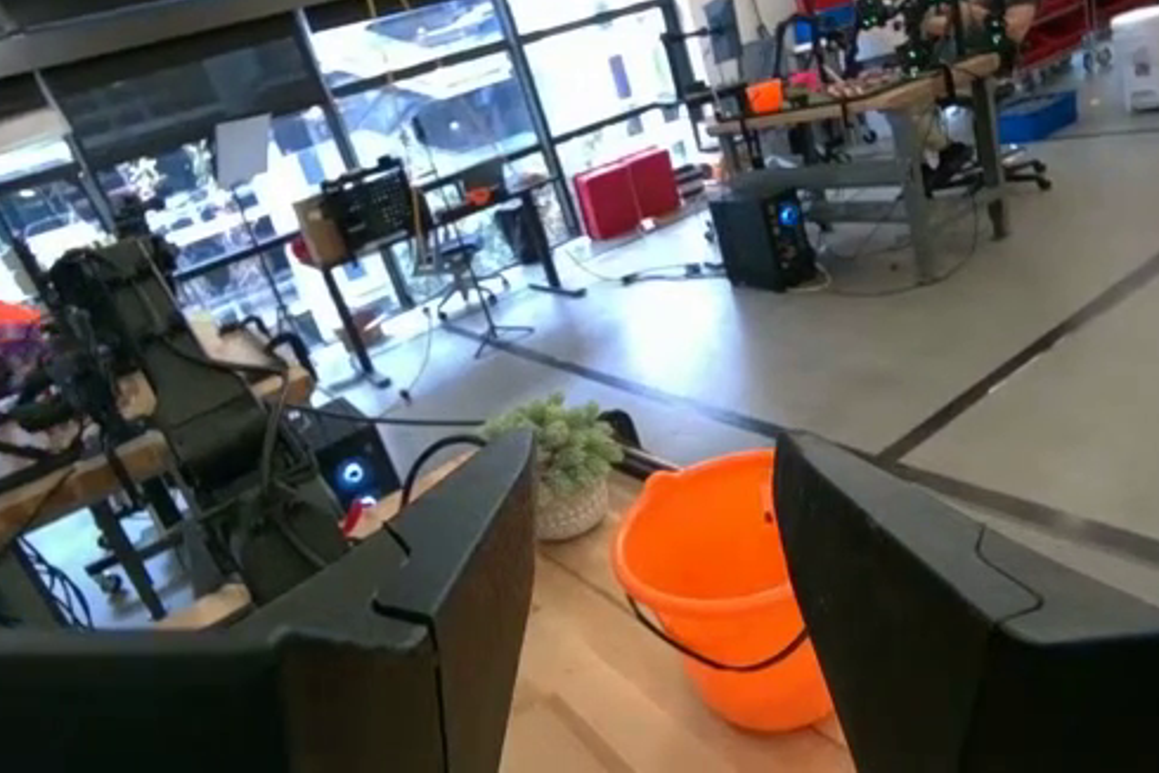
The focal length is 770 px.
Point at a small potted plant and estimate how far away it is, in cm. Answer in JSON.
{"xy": [578, 452], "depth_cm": 74.1}
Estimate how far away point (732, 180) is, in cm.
418.6
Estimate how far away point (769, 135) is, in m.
4.282
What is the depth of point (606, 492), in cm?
78.1
